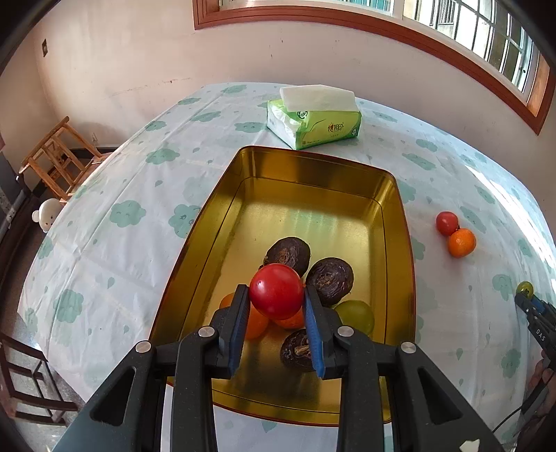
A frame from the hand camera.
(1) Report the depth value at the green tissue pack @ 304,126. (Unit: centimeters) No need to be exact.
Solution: Approximately 27 centimeters.
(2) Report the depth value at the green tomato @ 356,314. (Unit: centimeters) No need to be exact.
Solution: Approximately 14 centimeters.
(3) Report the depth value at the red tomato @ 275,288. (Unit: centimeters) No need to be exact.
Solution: Approximately 11 centimeters.
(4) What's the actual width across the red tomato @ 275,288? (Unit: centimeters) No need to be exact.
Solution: The red tomato @ 275,288: about 3 centimeters.
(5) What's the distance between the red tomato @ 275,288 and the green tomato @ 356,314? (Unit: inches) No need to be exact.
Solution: About 3 inches apart.
